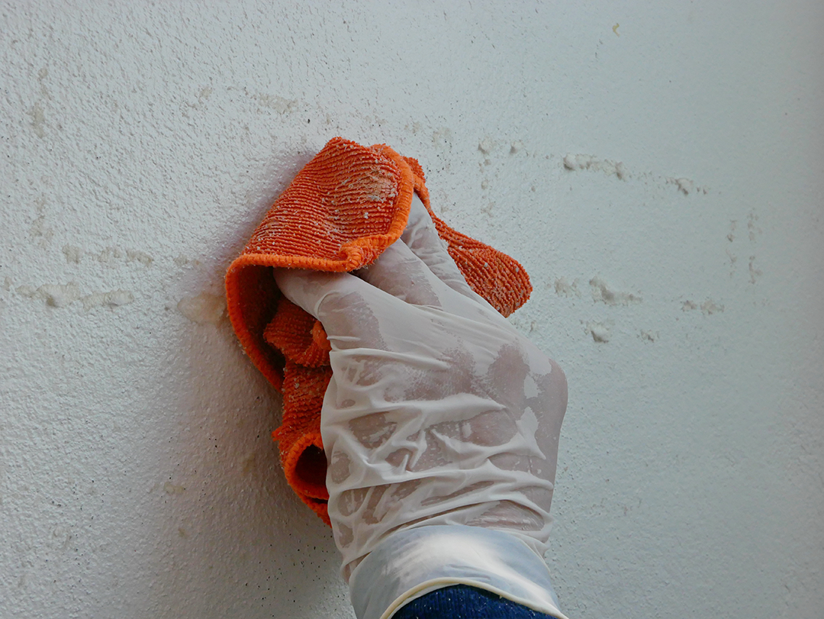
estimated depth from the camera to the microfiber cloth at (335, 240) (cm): 45
